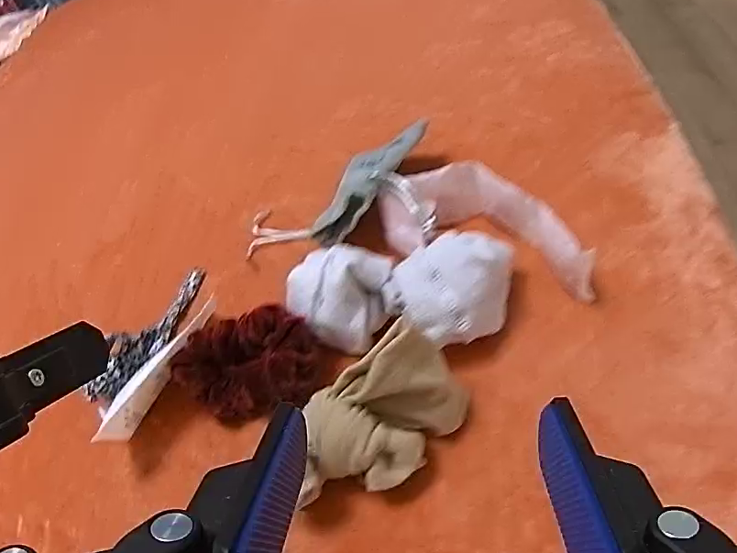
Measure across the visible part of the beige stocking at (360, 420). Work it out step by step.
True span ≈ 5.7 cm
Opposite edges: (329, 386), (411, 477)
Apparent span = √((411 − 329)² + (477 − 386)²) = 122 px
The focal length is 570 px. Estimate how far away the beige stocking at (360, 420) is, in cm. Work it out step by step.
Depth = focal length × true span ÷ apparent span = 570 × 5.7 ÷ 122 = 26.6 cm
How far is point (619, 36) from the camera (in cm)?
49.5
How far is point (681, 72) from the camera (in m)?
1.17
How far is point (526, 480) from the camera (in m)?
0.24
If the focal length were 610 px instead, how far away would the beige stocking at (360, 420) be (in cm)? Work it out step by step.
Depth = focal length × true span ÷ apparent span = 610 × 5.7 ÷ 122 = 28.5 cm
